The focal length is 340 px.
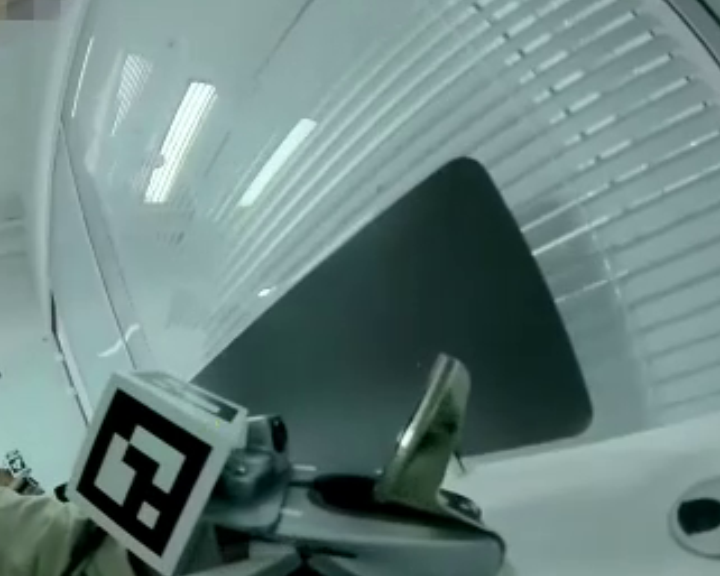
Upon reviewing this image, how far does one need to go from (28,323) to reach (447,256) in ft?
11.257

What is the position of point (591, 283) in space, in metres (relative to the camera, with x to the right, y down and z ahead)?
(0.193, -0.012, 0.269)

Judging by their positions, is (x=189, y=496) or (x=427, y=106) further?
(x=427, y=106)

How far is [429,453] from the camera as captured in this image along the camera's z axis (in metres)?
0.150

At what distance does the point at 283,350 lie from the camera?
1.418 ft

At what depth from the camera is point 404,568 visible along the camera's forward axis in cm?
10.1

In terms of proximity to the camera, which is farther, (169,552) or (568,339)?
(568,339)

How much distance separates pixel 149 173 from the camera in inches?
25.88

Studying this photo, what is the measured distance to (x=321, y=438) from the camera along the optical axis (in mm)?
408

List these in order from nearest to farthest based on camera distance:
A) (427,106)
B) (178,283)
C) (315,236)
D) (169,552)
(169,552) < (427,106) < (315,236) < (178,283)

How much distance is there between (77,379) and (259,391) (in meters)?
2.576

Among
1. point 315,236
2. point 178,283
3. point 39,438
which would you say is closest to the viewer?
point 315,236

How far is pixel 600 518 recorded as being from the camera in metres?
0.165

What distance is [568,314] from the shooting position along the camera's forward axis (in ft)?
0.911

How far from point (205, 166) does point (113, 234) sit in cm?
53.4

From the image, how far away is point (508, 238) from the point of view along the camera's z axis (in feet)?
0.872

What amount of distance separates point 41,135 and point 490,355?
2.298m

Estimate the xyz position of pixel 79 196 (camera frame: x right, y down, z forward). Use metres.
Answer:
(-0.973, -0.394, 1.006)

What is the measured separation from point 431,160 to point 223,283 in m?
0.372

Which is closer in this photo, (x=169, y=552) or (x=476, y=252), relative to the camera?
(x=169, y=552)

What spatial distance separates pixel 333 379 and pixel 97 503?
301mm

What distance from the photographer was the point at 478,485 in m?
0.269

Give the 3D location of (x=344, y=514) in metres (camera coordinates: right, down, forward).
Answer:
(-0.004, 0.098, 0.125)
